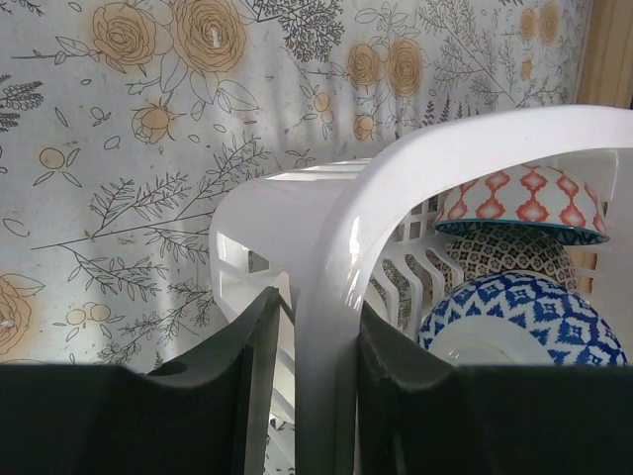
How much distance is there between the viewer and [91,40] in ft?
0.558

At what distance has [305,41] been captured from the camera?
0.757 ft

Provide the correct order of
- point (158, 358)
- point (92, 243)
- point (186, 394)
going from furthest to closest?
point (158, 358), point (92, 243), point (186, 394)

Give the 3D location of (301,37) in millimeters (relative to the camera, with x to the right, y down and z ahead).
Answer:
(-11, -121, 229)

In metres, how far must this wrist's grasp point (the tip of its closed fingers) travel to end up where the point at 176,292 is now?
0.102

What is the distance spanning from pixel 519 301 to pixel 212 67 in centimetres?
20.6

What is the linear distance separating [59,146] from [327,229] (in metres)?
0.142

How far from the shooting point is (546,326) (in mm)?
194

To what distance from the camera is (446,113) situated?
319 mm

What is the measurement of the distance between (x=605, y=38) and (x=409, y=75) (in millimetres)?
296

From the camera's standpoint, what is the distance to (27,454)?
0.098 ft

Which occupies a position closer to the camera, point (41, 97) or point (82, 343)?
point (41, 97)

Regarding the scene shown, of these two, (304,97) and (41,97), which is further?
(304,97)

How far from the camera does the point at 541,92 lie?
400mm

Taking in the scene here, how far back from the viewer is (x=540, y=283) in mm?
213

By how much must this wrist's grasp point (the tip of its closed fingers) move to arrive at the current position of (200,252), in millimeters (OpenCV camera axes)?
(-64, -12, 70)

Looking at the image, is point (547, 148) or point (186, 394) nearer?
point (186, 394)

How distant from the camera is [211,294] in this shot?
22.8cm

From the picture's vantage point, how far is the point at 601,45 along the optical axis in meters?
0.422

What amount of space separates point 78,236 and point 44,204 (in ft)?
0.065

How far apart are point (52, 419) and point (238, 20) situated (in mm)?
220

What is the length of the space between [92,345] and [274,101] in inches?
6.51

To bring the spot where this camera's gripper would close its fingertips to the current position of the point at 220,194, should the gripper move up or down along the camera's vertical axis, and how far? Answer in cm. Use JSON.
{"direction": "up", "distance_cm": 4.5}

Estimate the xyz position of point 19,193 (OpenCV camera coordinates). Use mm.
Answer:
(-130, -20, 166)

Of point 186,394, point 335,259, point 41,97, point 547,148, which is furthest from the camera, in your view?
point 41,97

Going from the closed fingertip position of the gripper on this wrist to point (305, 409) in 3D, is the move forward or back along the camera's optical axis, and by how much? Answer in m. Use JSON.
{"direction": "back", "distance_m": 0.045}

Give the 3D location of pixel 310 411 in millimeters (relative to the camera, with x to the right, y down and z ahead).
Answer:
(-3, 46, 104)
